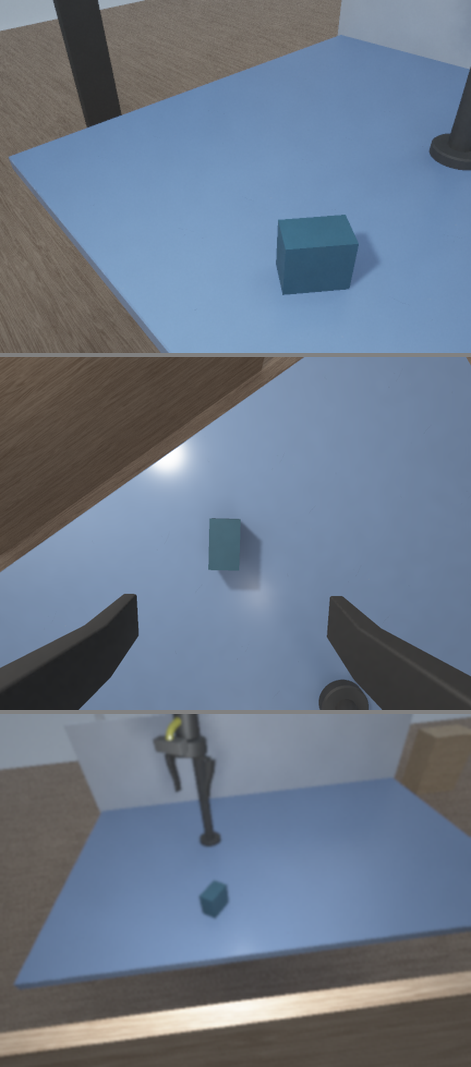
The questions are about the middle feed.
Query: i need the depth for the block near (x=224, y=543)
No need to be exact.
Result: Close to 402 mm.
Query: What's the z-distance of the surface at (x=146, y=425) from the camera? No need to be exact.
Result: Roughly 1022 mm from the viewpoint.
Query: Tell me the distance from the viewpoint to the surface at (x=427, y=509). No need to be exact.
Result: The surface at (x=427, y=509) sits about 485 mm away.
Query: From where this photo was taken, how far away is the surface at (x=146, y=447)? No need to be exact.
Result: I'd estimate 1200 mm.
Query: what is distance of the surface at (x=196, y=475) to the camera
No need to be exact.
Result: Maybe 468 mm.
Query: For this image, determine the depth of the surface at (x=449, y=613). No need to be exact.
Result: 500 mm or so.
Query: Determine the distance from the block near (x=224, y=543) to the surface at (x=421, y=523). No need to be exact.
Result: Roughly 378 mm.
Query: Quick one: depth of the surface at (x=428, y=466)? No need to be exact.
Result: It's 480 mm away.
